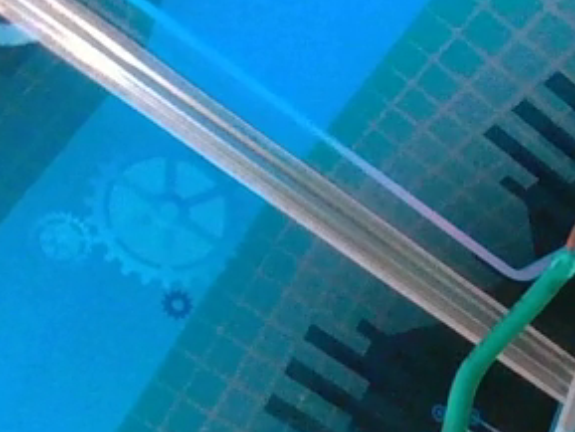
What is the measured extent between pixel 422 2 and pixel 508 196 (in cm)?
20.8

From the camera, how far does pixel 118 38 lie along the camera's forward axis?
0.827 m

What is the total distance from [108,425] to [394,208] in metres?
0.356

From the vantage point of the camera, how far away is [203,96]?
845 mm

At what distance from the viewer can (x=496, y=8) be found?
57.5 centimetres

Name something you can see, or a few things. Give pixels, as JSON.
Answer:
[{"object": "green wire", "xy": [464, 383]}]

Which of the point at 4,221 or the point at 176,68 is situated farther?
the point at 176,68

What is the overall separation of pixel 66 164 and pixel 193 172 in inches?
4.83

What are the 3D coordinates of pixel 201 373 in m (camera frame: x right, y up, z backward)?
(-0.081, -0.152, -0.759)

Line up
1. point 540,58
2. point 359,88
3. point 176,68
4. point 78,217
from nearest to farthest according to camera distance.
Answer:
1. point 540,58
2. point 359,88
3. point 78,217
4. point 176,68

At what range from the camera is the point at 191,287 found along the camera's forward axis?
78.9 centimetres

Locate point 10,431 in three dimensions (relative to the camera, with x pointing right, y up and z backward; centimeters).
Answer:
(-23.6, -18.6, -69.0)

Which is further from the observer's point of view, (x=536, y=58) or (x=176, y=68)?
(x=176, y=68)

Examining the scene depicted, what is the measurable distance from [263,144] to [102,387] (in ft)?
0.976

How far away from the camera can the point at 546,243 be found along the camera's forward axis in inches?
29.08

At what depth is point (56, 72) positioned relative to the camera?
0.827 metres

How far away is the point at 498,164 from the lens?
694 mm

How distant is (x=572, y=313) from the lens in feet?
2.639
